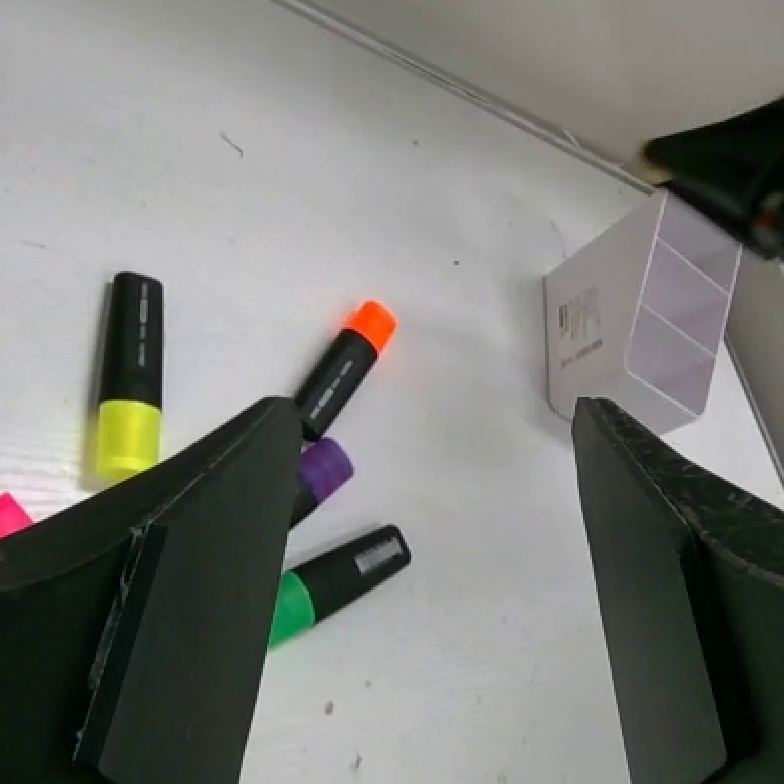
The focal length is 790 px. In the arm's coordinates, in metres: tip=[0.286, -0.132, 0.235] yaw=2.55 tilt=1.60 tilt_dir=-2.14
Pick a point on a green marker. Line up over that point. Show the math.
Green marker: pixel (327, 584)
Where the gripper would land: (35, 690)
Error right in the image ≈ 0.108 m
Error up in the image ≈ 0.064 m
Image right, in the arm's axes = (cos(yaw), sin(yaw)) = (cos(2.55), sin(2.55)) = (-0.830, 0.558)
Image up, in the arm's axes = (-sin(yaw), cos(yaw)) = (-0.558, -0.830)
Move = error right × image right + error up × image up = 0.108 × (-0.830, 0.558) + 0.064 × (-0.558, -0.830) = (-0.125, 0.007) m
Goal = tip + move = (0.286, -0.132) + (-0.125, 0.007) = (0.161, -0.125) m
Length of the move = √((-0.125)² + 0.007²) = 0.125 m
Already lined up (within 0.02 m)? 0.125 ≥ 0.02, so no
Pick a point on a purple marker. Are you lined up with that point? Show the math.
Purple marker: pixel (323, 466)
Where the gripper would land: (35, 690)
Error right in the image ≈ 0.095 m
Error up in the image ≈ 0.122 m
Image right, in the arm's axes = (cos(yaw), sin(yaw)) = (cos(2.55), sin(2.55)) = (-0.830, 0.558)
Image up, in the arm's axes = (-sin(yaw), cos(yaw)) = (-0.558, -0.830)
Move = error right × image right + error up × image up = 0.095 × (-0.830, 0.558) + 0.122 × (-0.558, -0.830) = (-0.147, -0.048) m
Goal = tip + move = (0.286, -0.132) + (-0.147, -0.048) = (0.139, -0.180) m
Length of the move = √((-0.147)² + (-0.048)²) = 0.155 m
Lined up (within 0.02 m)? 0.155 ≥ 0.02, so no
